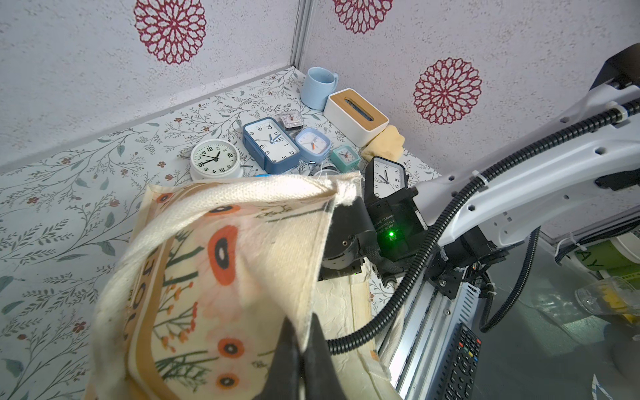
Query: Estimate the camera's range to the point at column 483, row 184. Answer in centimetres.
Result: Its depth is about 20.1 centimetres.
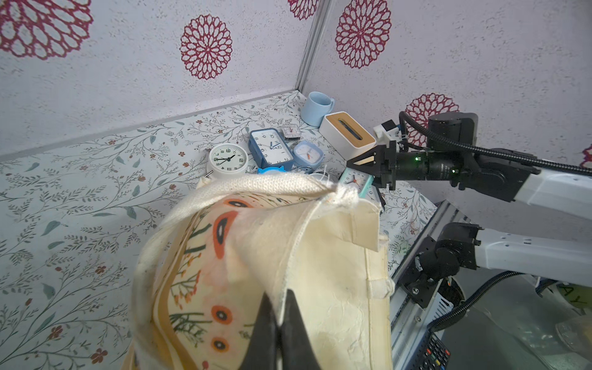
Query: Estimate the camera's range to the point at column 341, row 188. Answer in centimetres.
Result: Its depth is about 13.1 centimetres.
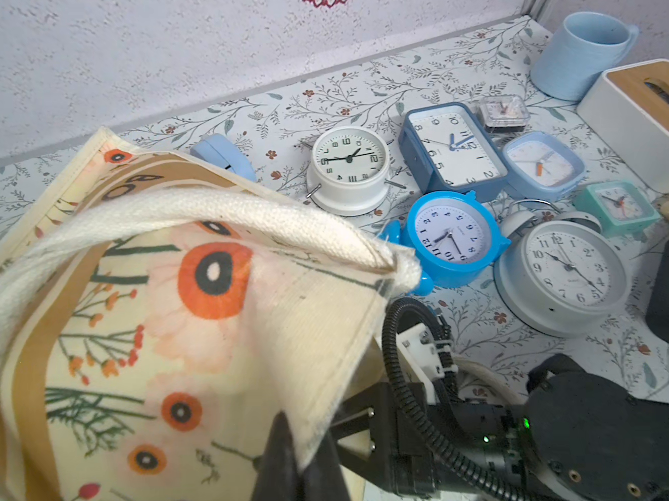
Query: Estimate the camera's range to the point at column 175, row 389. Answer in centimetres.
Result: Its depth is about 12.3 centimetres.
